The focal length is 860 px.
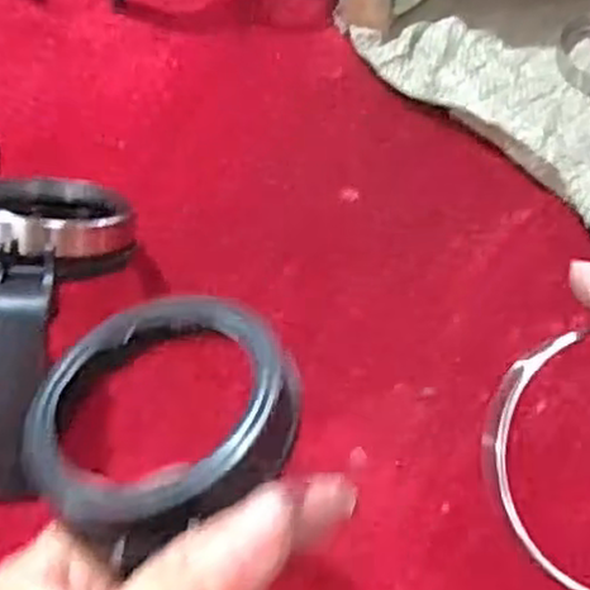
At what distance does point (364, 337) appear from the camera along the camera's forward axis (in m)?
0.351

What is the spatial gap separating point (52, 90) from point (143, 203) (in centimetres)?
10.0

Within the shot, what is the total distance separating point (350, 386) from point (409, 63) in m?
0.205

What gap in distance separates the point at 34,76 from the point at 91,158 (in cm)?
7.5

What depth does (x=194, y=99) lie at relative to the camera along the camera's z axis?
0.450 meters

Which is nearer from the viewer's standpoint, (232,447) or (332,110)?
(232,447)

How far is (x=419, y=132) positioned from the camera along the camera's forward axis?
1.390ft

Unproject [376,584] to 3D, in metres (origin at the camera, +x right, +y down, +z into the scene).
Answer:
(0.027, 0.094, 0.284)

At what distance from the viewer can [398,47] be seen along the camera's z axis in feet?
1.524

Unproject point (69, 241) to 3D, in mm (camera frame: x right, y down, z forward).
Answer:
(-87, -21, 342)

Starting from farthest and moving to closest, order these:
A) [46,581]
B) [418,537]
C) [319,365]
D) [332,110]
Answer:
[332,110]
[319,365]
[418,537]
[46,581]

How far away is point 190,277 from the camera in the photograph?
1.207 feet

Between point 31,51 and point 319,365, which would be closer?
point 319,365

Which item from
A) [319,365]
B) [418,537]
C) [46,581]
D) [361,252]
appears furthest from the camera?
[361,252]

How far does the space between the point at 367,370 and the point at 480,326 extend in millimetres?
53

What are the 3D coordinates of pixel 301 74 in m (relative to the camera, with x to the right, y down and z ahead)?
(0.004, -0.118, 0.457)

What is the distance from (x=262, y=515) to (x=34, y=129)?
11.73 inches

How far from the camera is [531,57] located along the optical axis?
0.464 m

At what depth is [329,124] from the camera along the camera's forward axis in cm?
43.1

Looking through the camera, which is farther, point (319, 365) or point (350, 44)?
point (350, 44)

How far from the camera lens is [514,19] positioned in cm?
49.1

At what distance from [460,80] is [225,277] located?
6.95 inches
